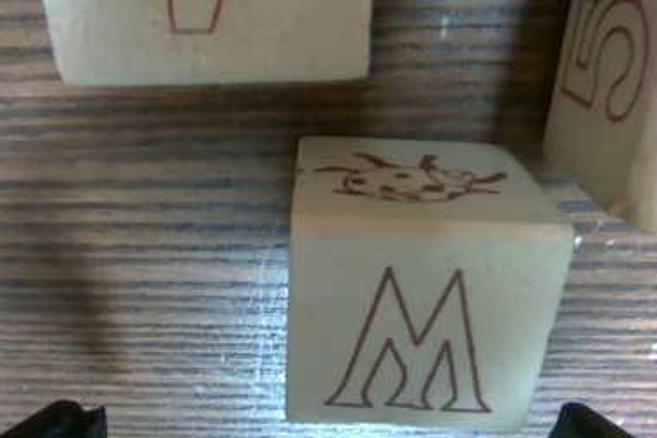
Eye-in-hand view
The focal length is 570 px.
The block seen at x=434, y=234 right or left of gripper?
right
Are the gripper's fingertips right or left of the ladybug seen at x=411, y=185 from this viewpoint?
left
